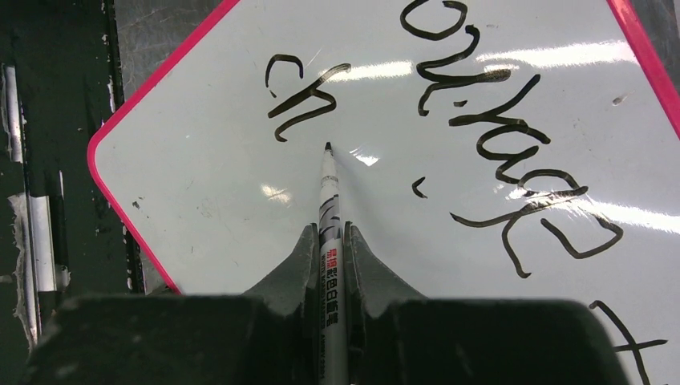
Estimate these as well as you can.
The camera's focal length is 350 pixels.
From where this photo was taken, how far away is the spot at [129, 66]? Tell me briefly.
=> It's 27.9 cm away.
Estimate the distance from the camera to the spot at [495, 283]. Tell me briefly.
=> I'd say 18.5 cm.
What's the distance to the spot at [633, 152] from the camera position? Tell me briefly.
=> Approximately 15.2 cm.
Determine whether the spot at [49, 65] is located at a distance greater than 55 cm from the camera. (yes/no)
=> No.
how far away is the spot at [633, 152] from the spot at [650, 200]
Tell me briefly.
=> ~2.4 cm
